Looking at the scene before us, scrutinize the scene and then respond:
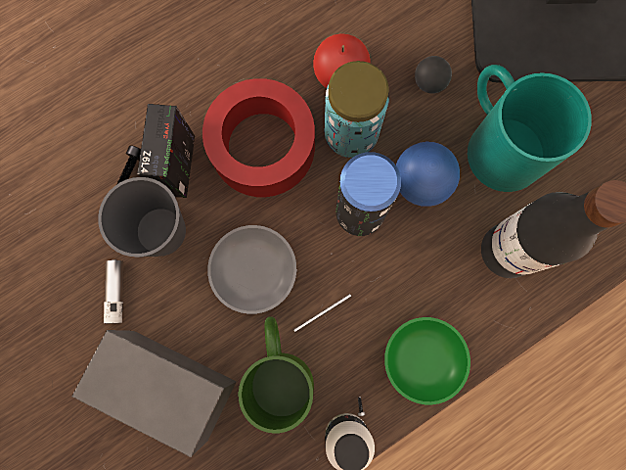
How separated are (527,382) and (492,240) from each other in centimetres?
76.4

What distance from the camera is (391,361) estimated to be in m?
0.598

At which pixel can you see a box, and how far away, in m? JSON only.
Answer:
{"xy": [155, 390], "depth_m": 0.528}

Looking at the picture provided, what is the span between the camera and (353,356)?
0.612 m

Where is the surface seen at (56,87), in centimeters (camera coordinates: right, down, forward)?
(-29.1, -16.7, 66.6)

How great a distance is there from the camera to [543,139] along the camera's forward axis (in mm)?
637

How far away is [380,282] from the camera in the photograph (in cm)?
62.5

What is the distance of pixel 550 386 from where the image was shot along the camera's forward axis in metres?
1.234

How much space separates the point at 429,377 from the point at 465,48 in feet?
1.208

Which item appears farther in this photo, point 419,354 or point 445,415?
point 445,415

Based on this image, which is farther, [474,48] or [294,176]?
[474,48]

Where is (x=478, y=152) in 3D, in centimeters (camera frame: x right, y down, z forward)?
(17.1, -8.5, 60.7)

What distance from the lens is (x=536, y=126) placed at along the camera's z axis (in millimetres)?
636

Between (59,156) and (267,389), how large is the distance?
0.343 m

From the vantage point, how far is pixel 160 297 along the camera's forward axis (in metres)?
0.624

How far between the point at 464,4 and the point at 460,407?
2.767 feet

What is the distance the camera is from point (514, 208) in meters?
0.638

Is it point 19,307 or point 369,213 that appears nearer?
point 369,213

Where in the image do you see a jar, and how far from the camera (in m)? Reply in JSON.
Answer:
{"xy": [355, 108], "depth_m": 0.532}
